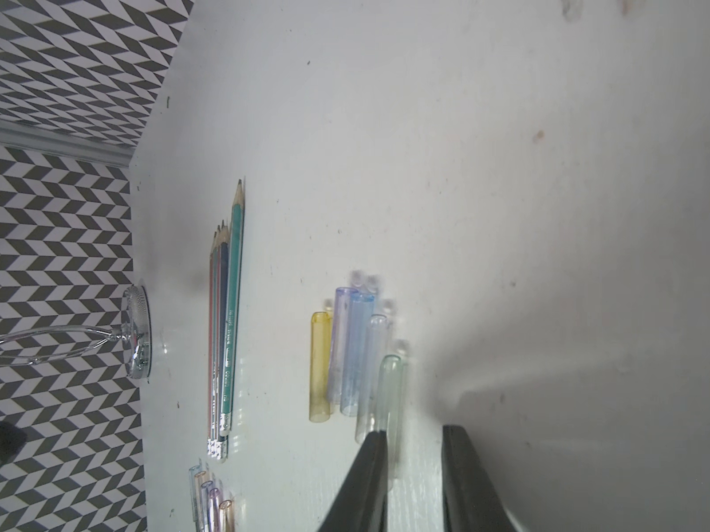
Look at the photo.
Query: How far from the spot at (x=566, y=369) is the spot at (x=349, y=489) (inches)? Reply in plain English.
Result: Roughly 2.3 in in a straight line.
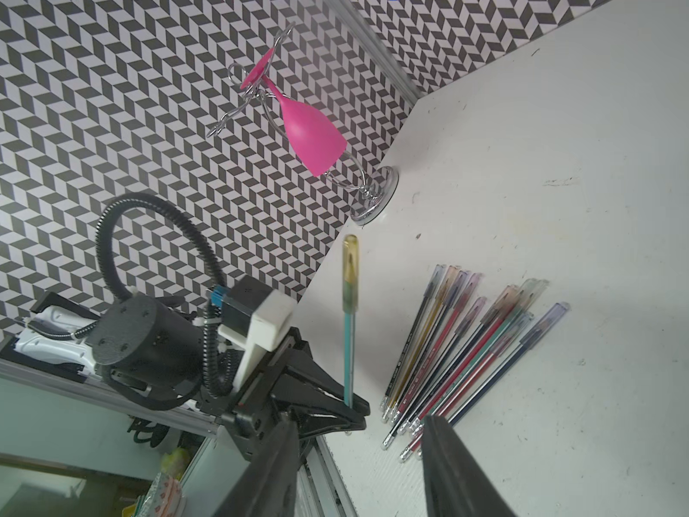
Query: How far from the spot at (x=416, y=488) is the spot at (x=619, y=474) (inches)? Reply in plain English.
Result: Roughly 8.3 in in a straight line.
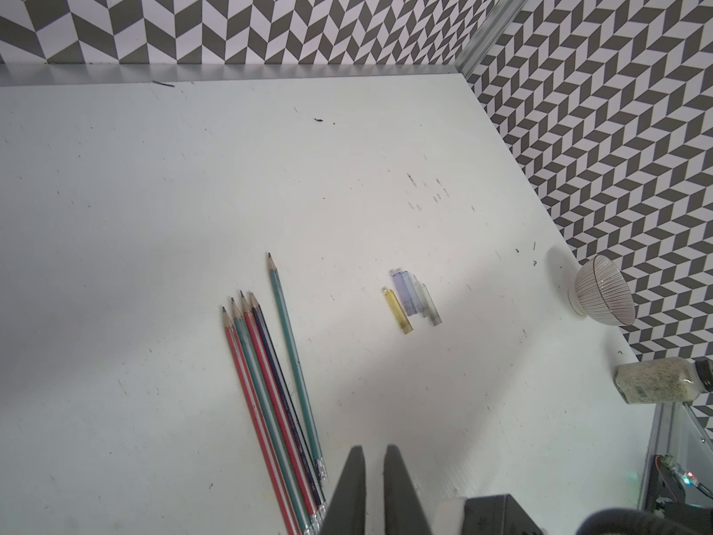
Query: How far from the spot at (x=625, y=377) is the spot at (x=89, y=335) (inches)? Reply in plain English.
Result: Roughly 27.3 in in a straight line.
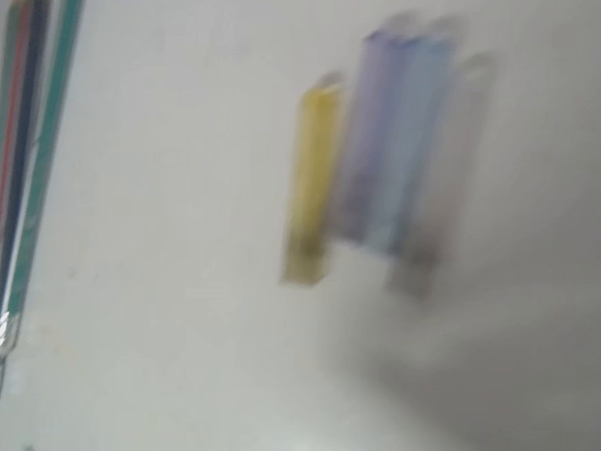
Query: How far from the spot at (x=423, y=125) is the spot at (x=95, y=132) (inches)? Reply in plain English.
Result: Roughly 4.9 in in a straight line.
